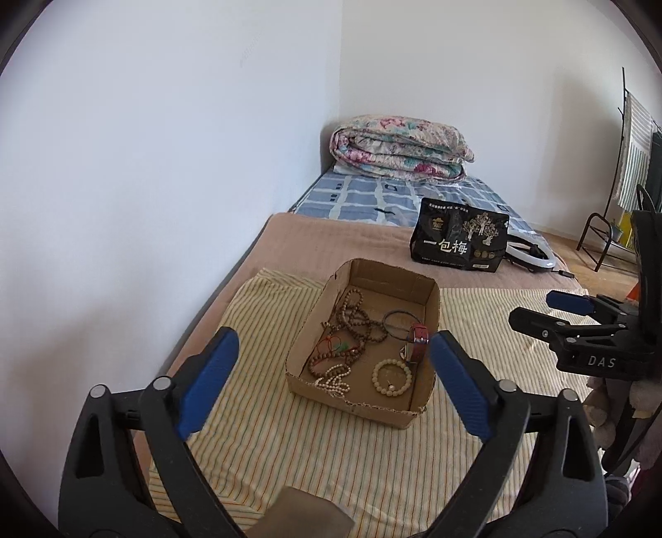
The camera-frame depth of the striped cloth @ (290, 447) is 24.3 cm.
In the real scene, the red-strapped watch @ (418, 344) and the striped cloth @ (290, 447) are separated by 21.2 cm, point to point.
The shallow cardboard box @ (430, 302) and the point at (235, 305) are 34.3 cm apart.
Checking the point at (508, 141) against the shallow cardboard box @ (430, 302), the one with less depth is the shallow cardboard box @ (430, 302).
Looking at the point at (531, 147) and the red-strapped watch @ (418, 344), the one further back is the point at (531, 147).
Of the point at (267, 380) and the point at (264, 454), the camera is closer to the point at (264, 454).
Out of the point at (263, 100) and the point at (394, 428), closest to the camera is the point at (394, 428).
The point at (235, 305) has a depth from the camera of 42.5 cm.
